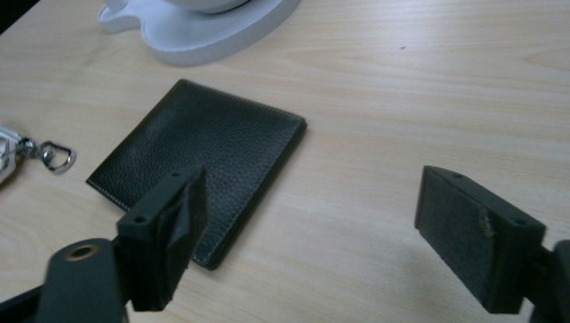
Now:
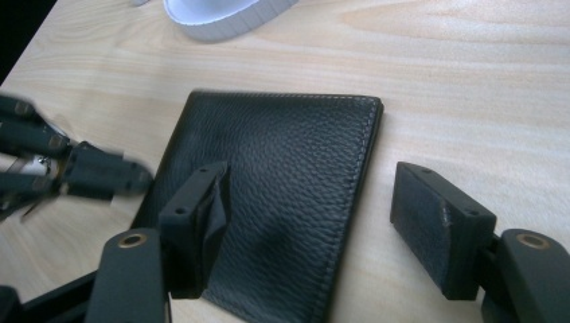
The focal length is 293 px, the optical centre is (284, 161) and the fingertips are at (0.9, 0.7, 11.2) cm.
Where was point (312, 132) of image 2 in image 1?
[253, 130]
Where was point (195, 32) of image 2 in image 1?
[169, 58]
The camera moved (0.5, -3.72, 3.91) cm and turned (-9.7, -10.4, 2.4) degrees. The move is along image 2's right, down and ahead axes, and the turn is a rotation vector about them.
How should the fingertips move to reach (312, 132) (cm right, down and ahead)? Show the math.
Same point in image 1: (253, 130)
Lens distortion: small
Corrected for the turn = (253, 130) rotated by (9.7, 10.4, -2.4) degrees = (304, 79)
Disparity in y = 79 - 132 = -53 px
Pixels from centre = 79 - 161 = -82 px
Depth = (focal length · move down - pixels from centre · move ahead) / disparity = (293 · (-3.72) - (-82) · 3.91) / (-53) = (-1089.96 - (-320.62)) / (-53) = -769.34 / (-53) = 14.5 cm
Right of the camera = (x - centre x) · depth / focal length = (312 - 284) · 14.5 / 293 = 1.4 cm
Down from the camera = (y - centre y) · depth / focal length = (132 - 161) · 14.5 / 293 = -1.4 cm
From the fingertips = (right, down, depth) - fingertips = (1.4, -1.4, 14.5) - (0.9, 0.7, 11.2) = (0.5, -2.1, 3.3) cm
Would the fingertips close on that exact spot? no
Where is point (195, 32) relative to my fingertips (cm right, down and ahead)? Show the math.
Same point in image 1: (169, 58)
Lens distortion: small
Corrected for the turn = (169, 58) rotated by (9.7, 10.4, -2.4) degrees = (216, 10)
Disparity in y = 10 - 32 = -22 px
Pixels from centre = 10 - 161 = -151 px
Depth = (focal length · move down - pixels from centre · move ahead) / disparity = (293 · (-3.72) - (-151) · 3.91) / (-22) = (-1089.96 - (-590.41)) / (-22) = -499.55 / (-22) = 22.7 cm
Right of the camera = (x - centre x) · depth / focal length = (195 - 284) · 22.7 / 293 = -6.9 cm
Down from the camera = (y - centre y) · depth / focal length = (32 - 161) · 22.7 / 293 = -10.0 cm
From the fingertips = (right, down, depth) - fingertips = (-6.9, -10.0, 22.7) - (0.9, 0.7, 11.2) = (-7.8, -10.7, 11.5) cm
Would the fingertips close on that exact spot? no
